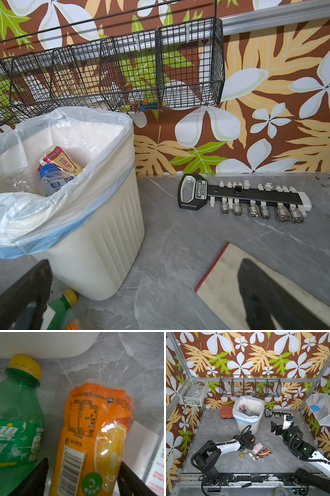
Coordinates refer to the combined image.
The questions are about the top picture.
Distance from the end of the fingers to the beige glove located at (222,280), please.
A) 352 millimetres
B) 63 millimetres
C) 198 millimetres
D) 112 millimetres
A
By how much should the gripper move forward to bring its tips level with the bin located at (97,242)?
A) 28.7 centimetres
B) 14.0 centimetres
B
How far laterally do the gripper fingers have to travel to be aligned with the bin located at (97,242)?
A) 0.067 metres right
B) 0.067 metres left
B
